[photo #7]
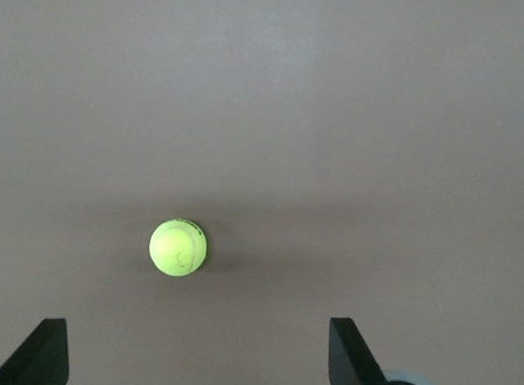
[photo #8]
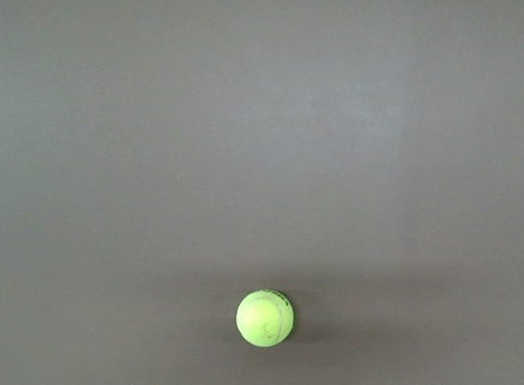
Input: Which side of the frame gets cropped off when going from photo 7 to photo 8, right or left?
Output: right
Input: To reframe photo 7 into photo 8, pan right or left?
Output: left
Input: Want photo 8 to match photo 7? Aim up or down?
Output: down
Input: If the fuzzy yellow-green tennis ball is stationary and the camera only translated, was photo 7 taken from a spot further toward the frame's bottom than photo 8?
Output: yes
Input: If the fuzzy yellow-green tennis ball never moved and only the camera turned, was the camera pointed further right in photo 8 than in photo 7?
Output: no
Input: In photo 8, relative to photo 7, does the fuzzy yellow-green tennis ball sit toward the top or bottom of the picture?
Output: bottom
